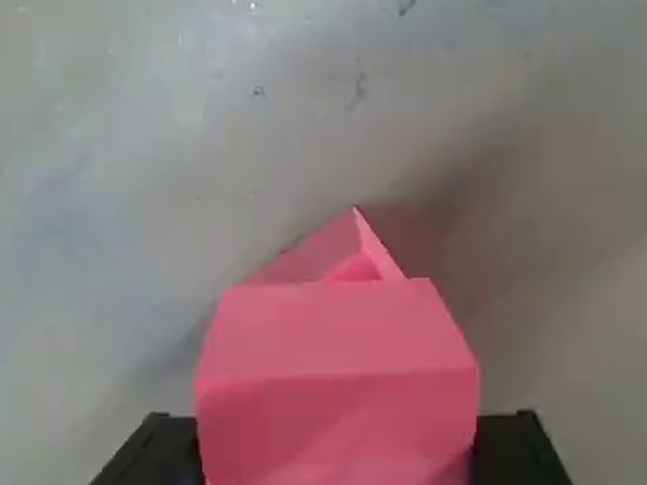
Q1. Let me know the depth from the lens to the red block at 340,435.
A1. 137 mm

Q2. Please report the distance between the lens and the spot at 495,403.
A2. 270 mm

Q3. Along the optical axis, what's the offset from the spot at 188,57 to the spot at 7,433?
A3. 42 mm

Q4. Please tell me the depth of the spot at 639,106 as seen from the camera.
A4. 237 mm

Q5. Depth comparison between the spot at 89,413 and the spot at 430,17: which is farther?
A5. the spot at 89,413

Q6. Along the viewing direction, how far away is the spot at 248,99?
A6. 243 mm

